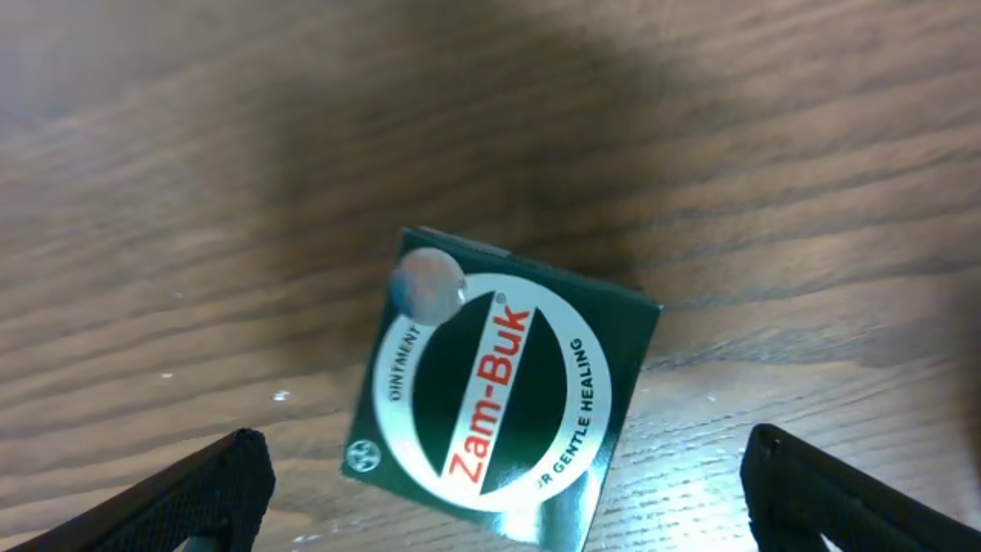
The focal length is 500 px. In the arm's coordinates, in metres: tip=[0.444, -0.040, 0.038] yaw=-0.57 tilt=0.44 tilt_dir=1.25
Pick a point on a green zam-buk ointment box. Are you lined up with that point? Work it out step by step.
Green zam-buk ointment box: at (498, 402)
Going straight down, the gripper lands at: (500, 421)
Error right in the picture ≈ 0.000 m
Error up in the picture ≈ 0.004 m
Picture right, in the arm's axes = (cos(yaw), sin(yaw)) = (cos(-0.57), sin(-0.57)) = (0.842, -0.540)
Picture up, in the arm's axes = (-sin(yaw), cos(yaw)) = (0.540, 0.842)
Move = error right × picture right + error up × picture up = 0.000 × (0.842, -0.540) + 0.004 × (0.540, 0.842) = (0.002, 0.003) m
New position = tip + move = (0.444, -0.040) + (0.002, 0.003) = (0.446, -0.037) m
Length of the move = √(0.002² + 0.003²) = 0.004 m
Lined up (within 0.02 m)? 0.004 < 0.02, so yes
